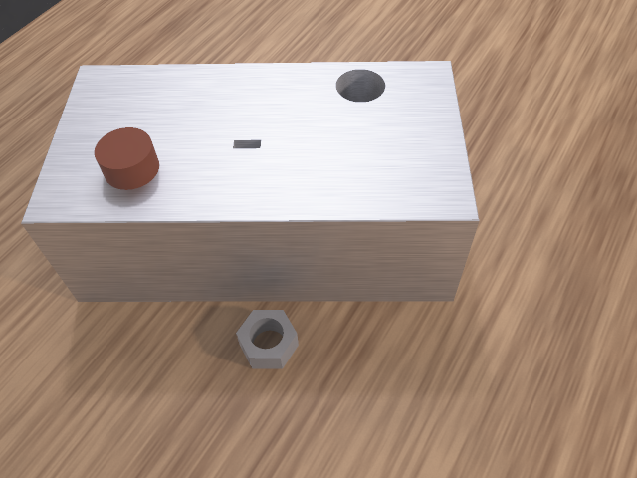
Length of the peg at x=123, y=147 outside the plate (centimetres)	1.4
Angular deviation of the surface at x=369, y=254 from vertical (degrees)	0
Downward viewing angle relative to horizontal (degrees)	55
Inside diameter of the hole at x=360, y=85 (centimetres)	2.5
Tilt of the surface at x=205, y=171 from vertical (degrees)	90
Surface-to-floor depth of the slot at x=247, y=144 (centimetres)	0.6
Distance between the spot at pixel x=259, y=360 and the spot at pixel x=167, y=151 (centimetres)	10.8
